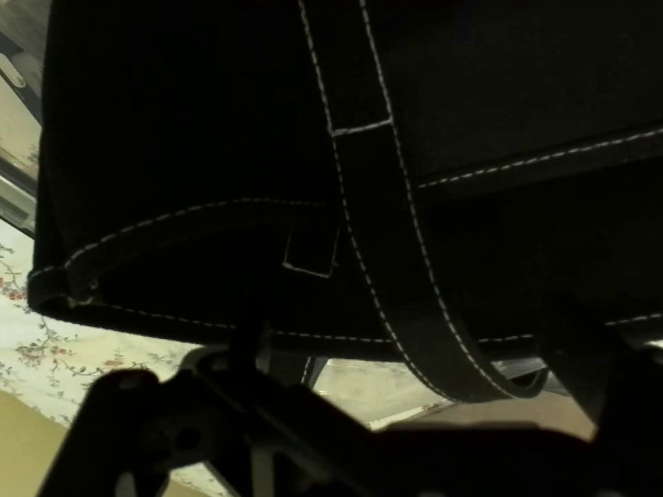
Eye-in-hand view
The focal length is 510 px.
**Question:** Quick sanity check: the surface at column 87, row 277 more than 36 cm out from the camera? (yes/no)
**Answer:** No

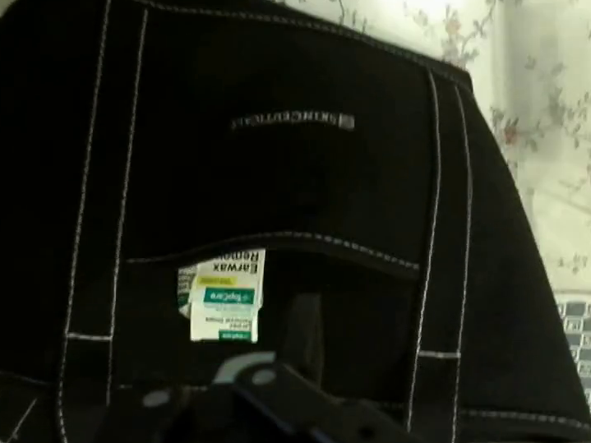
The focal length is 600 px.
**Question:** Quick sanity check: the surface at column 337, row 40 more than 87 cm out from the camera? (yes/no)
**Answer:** No

